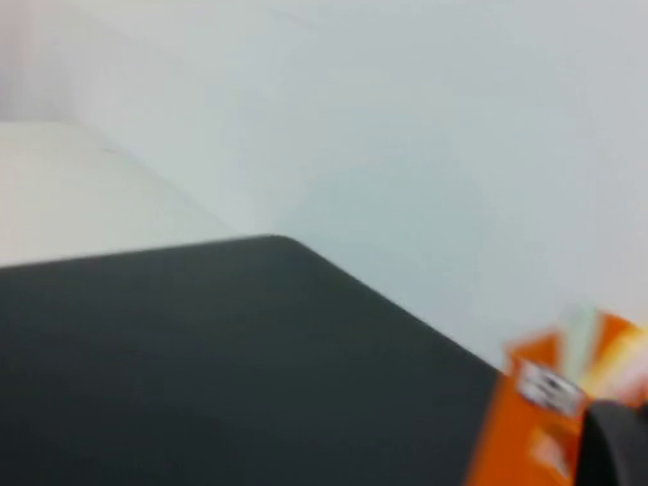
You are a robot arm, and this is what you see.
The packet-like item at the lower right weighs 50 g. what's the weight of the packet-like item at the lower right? It weighs 50 g.
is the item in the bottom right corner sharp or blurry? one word Blurry
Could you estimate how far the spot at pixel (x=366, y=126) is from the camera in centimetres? approximately 83 centimeters
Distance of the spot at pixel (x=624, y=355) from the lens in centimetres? approximately 49 centimeters
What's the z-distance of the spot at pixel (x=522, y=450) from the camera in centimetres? approximately 49 centimeters
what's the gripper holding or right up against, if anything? It's right up against an orange packet-like item with white and pale patches, but I can't tell if it's gripped.
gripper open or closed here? Can't tell, too little visible
